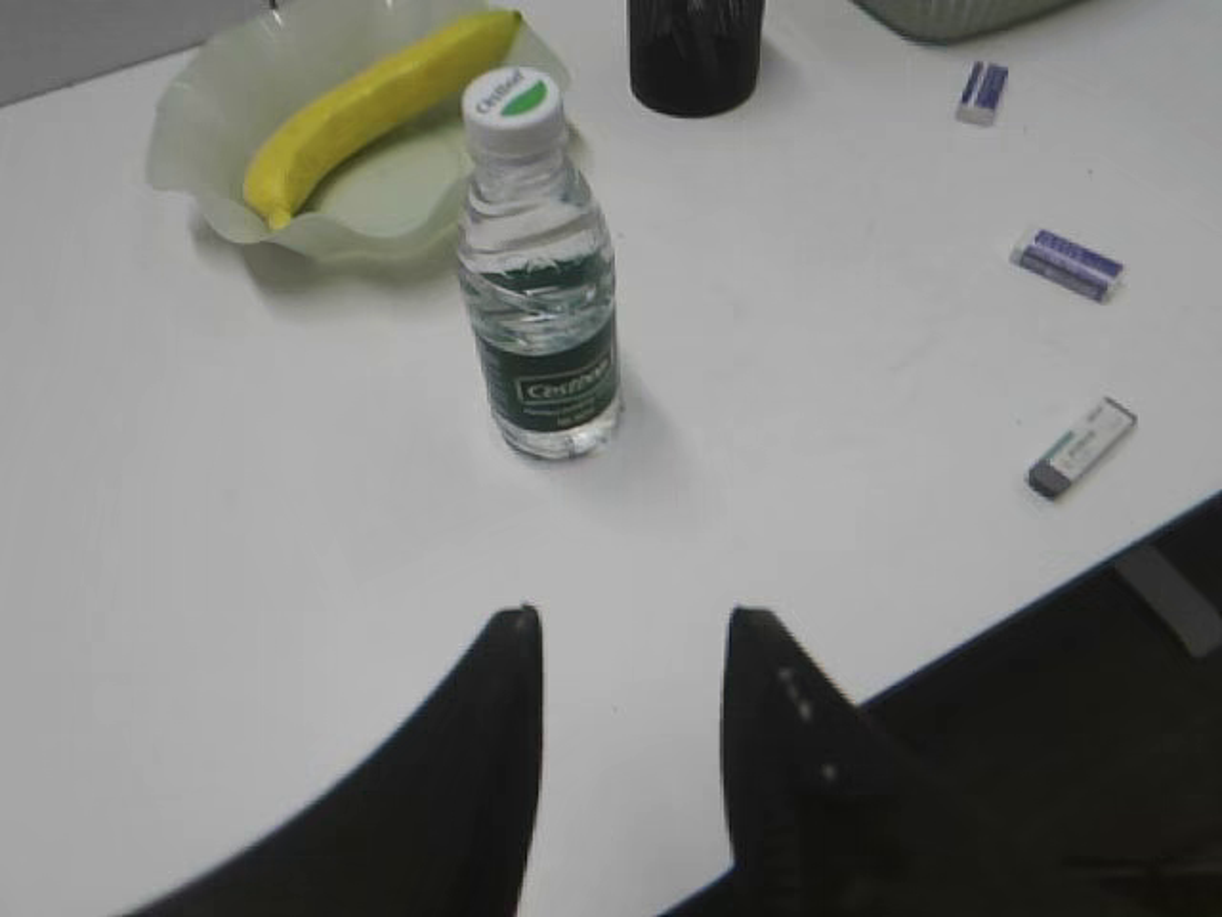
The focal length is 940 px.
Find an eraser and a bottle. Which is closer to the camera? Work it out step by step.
Eraser: at (1089, 440), depth ~ 39.7 cm
Bottle: at (537, 258), depth ~ 31.2 cm
Depths: 31.2 < 39.7
Answer: bottle
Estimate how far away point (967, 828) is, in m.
0.07
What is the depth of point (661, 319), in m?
0.46
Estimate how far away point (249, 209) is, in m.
0.48
